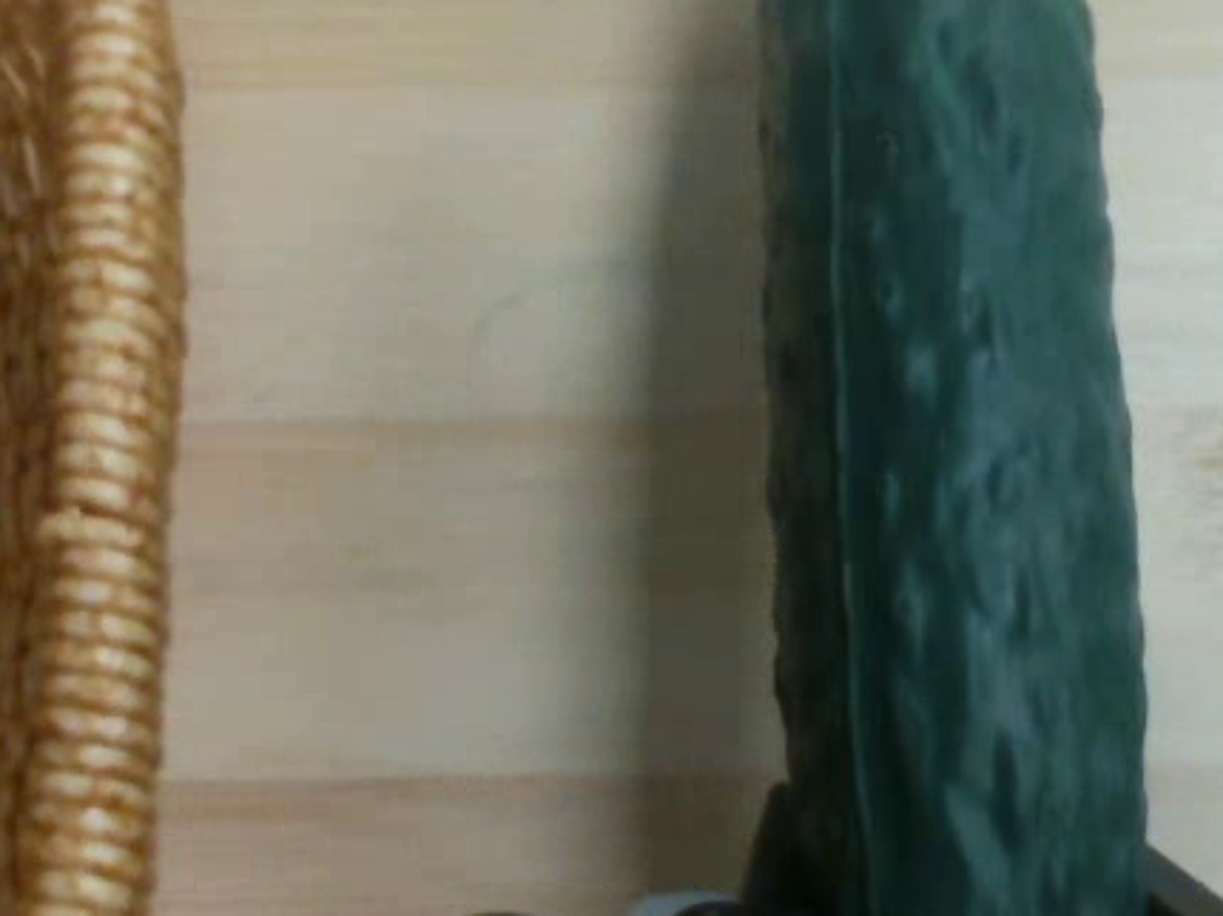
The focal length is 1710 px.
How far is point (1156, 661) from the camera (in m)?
0.221
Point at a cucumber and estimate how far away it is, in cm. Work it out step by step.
Location: (962, 692)
Edges: (772, 516), (1133, 500)
Apparent span = sqrt((1133 - 772)^2 + (516 - 500)^2) = 361 px
Physical span ≈ 3.2 cm
Depth = focal length * physical span / apparent span = 1710 * 3.2 / 361 = 15.2 cm
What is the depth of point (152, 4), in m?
0.160
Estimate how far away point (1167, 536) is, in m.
0.226
